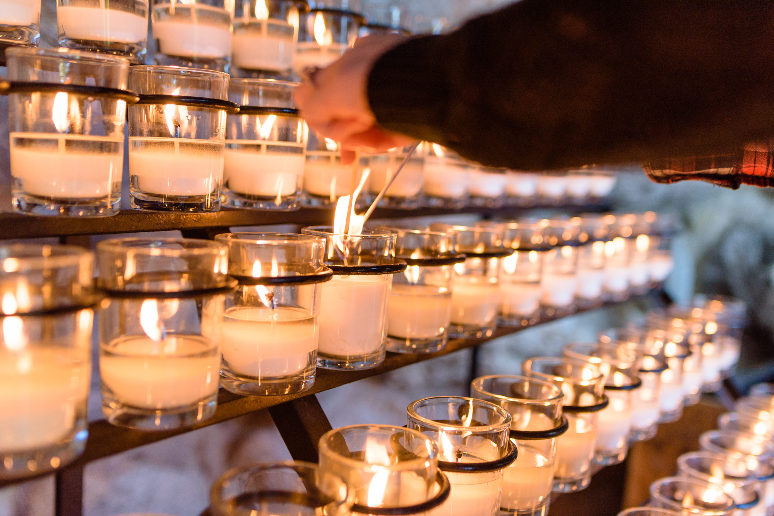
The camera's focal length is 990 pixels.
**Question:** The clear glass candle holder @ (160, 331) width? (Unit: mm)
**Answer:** Approximately 63 mm.

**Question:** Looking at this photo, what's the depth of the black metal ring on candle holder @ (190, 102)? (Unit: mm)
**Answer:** Its depth is about 588 mm.

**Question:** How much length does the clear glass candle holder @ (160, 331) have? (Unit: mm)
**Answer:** About 101 mm.

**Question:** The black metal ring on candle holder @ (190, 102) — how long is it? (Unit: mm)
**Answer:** About 59 mm.

